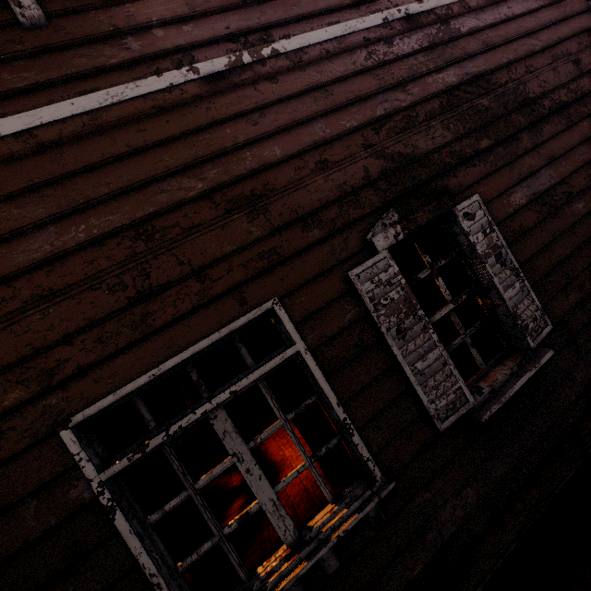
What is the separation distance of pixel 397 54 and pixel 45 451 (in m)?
3.87

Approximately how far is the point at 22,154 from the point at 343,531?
3.00 meters

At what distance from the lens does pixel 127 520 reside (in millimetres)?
1617

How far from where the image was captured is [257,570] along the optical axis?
1.85m

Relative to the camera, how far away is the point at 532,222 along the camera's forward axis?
2.80 m

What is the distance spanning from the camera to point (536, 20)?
3.23m

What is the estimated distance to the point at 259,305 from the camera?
1992 mm

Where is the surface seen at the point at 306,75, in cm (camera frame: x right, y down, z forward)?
(8, -174, 234)

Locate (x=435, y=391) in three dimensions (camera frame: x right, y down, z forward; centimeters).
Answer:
(105, 72, 222)

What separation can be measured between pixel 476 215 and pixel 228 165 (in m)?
2.11

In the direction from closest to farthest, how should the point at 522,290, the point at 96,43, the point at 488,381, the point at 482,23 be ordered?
the point at 96,43 < the point at 488,381 < the point at 522,290 < the point at 482,23

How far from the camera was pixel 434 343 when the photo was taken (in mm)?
2258

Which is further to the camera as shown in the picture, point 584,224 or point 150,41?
point 584,224

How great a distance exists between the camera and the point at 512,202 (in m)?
2.77

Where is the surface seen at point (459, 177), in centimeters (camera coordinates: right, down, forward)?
(146, -105, 263)

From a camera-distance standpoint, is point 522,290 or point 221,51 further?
point 522,290

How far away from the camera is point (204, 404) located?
5.86 feet

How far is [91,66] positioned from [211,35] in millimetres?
856

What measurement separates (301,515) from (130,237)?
11.7 feet

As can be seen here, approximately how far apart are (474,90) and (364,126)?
1.36 m

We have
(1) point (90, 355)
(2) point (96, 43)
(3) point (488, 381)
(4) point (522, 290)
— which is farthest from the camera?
(4) point (522, 290)

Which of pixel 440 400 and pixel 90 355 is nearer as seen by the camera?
pixel 90 355

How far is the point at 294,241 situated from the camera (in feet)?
6.97
